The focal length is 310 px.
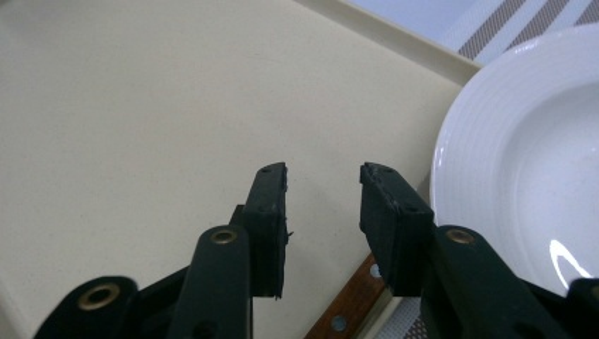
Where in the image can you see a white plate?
(536,163)

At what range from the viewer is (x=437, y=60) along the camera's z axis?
0.18m

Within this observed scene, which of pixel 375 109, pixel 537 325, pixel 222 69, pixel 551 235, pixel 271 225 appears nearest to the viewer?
pixel 537 325

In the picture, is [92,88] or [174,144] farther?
[92,88]

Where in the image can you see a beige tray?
(140, 127)

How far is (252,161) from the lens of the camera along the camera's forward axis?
0.17 meters

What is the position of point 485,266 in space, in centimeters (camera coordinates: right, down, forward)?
(3.7, 2.0, 6.1)

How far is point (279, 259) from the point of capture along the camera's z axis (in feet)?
0.25

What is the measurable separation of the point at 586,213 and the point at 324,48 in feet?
0.54

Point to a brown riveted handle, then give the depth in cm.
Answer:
[344,311], 12.7 cm

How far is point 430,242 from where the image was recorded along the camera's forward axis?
7.3 cm

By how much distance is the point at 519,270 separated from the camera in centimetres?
11.2

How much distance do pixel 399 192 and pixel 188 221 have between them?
118 millimetres

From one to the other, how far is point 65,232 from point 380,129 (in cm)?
18.3

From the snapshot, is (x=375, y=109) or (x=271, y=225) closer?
(x=271, y=225)

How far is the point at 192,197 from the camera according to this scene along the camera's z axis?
0.549 feet

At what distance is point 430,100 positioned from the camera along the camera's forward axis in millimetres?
177

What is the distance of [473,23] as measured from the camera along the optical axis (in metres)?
0.20

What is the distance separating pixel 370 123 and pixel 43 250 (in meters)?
0.19

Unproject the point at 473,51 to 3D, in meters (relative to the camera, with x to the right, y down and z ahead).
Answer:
(0.111, -0.074, 0.193)
